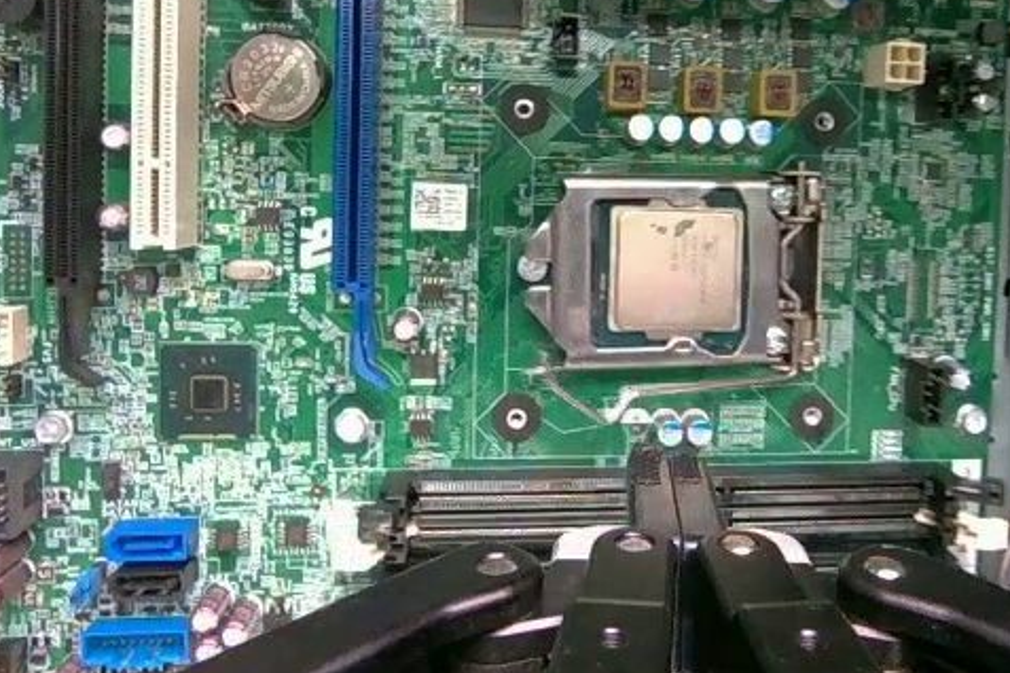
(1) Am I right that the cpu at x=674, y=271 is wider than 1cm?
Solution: yep
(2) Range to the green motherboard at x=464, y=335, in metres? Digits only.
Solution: 0.202
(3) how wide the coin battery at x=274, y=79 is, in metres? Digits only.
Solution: 0.023
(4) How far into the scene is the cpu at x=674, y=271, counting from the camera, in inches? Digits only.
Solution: 7.9
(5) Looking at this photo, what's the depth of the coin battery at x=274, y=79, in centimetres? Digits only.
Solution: 18.8
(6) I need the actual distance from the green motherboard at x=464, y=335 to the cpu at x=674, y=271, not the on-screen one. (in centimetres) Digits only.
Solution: 5.3
